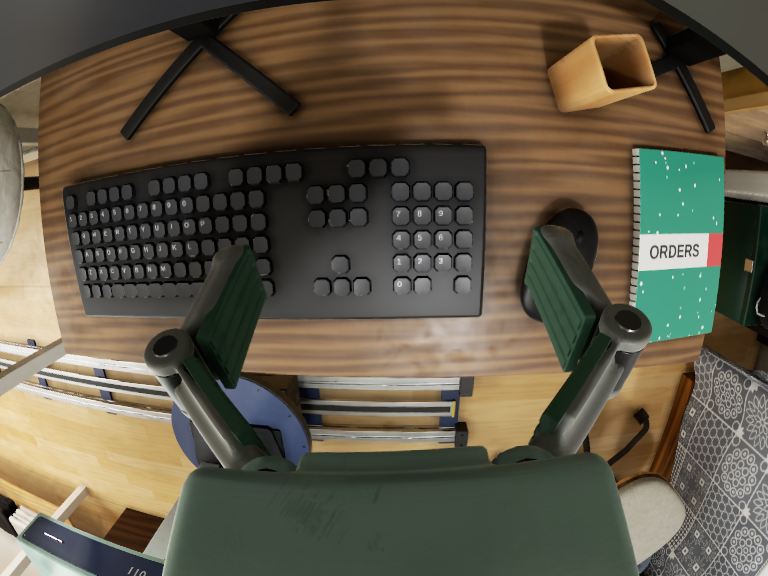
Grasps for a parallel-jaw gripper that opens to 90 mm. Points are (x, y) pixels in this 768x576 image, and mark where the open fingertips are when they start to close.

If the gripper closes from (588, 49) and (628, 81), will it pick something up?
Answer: No

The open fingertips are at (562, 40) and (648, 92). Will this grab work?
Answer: Yes

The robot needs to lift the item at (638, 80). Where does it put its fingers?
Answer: [[567, 34], [641, 108]]

